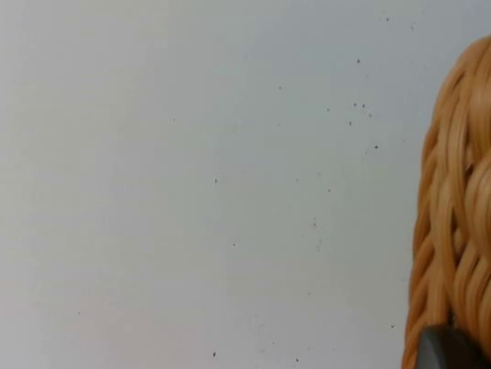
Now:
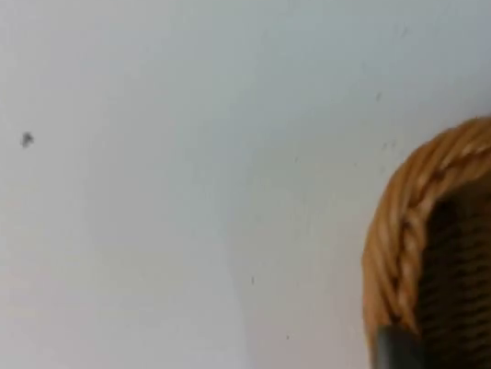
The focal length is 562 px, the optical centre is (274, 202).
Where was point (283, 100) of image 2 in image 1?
[277, 31]
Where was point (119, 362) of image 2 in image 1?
[55, 224]
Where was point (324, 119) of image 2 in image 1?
[308, 60]
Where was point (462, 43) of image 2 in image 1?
[436, 39]
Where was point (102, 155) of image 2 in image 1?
[101, 20]
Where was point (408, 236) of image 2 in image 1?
moved
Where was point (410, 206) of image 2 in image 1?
moved
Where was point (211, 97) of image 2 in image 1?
[215, 4]
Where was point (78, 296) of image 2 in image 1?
[36, 145]
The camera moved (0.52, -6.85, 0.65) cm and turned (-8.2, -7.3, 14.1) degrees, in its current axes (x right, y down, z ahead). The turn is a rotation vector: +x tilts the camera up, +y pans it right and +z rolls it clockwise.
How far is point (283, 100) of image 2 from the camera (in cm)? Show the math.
Same point in image 1: (277, 31)
Lens distortion: small
Without the rotation = (277, 31) rotated by (8.2, 7.3, -14.1) degrees = (296, -66)
Disparity in y = -66 - 100 = -166 px
Pixels from centre = -66 - 202 = -268 px
Depth = (focal length · move down - pixels from centre · move ahead) / disparity = (562 · (-6.85) - (-268) · 0.65) / (-166) = (-3849.7 - (-174.2)) / (-166) = -3675.5 / (-166) = 22.1 cm
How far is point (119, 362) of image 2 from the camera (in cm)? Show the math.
Same point in image 1: (55, 224)
Lens distortion: small
Without the rotation = (55, 224) rotated by (8.2, 7.3, -14.1) degrees = (135, 187)
Disparity in y = 187 - 362 = -175 px
Pixels from centre = 187 - 202 = -15 px
Depth = (focal length · move down - pixels from centre · move ahead) / disparity = (562 · (-6.85) - (-15) · 0.65) / (-175) = (-3849.7 - (-9.75)) / (-175) = -3839.95 / (-175) = 21.9 cm
